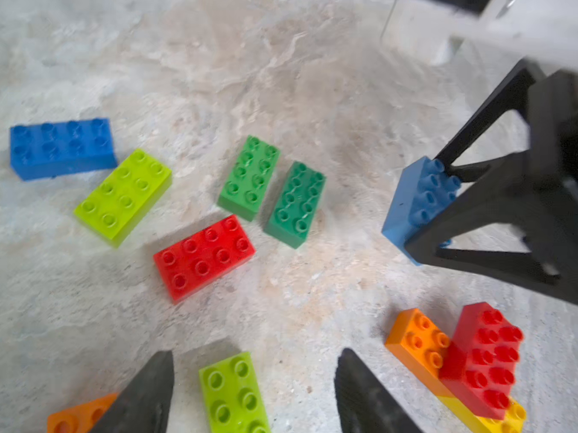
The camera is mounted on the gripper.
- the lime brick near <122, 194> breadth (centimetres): 3
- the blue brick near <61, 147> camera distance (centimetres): 20
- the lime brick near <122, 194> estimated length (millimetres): 61
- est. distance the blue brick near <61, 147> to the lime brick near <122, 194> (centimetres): 5
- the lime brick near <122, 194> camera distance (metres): 0.20
